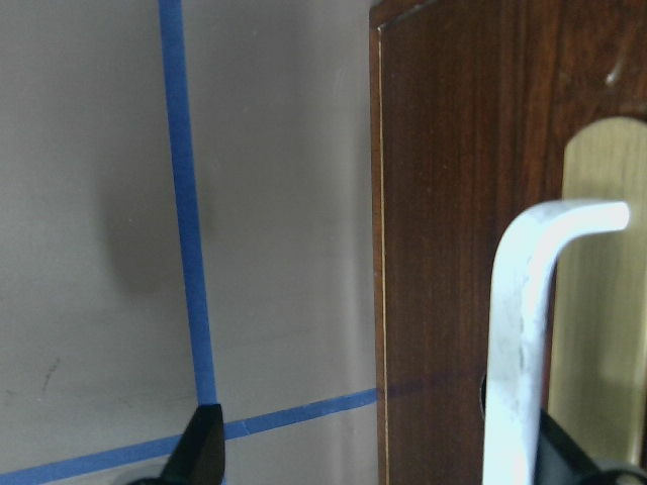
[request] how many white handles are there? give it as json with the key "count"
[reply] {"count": 1}
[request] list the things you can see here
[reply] a white curved handle, a tan plate behind it, a dark brown wooden panel, blue stripes on a grey surface, and black gripper parts.
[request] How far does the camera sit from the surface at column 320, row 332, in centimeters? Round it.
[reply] 27 cm
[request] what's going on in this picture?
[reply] a close-up from a gripper camera shows a white curved handle on a dark brown wooden panel, next to a grey surface marked with blue stripes.
